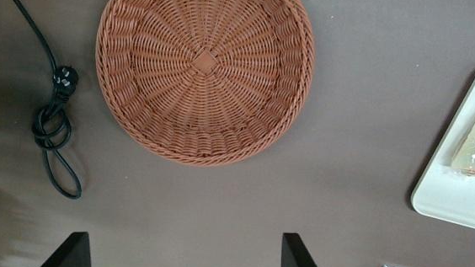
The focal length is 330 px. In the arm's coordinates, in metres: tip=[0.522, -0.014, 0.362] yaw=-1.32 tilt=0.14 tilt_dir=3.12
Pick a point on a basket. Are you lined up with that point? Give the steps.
Basket: pixel (205, 40)
Spot straight below the gripper: (211, 100)
Offset right in the picture ≈ -0.007 m
Offset up in the picture ≈ 0.088 m
Picture right, in the arm's axes = (cos(yaw), sin(yaw)) = (cos(-1.32), sin(-1.32)) = (0.248, -0.969)
Picture up, in the arm's axes = (-sin(yaw), cos(yaw)) = (0.969, 0.248)
Move = offset right * picture right + offset up * picture up = -0.007 * (0.248, -0.969) + 0.088 * (0.969, 0.248) = (0.084, 0.029) m
New position = tip + move = (0.522, -0.014) + (0.084, 0.029) = (0.606, 0.015) m
Distance to move = sqrt(0.084^2 + 0.029^2) = 0.089 m
Lined up (within 0.02 m)? 0.089 >= 0.02, so no
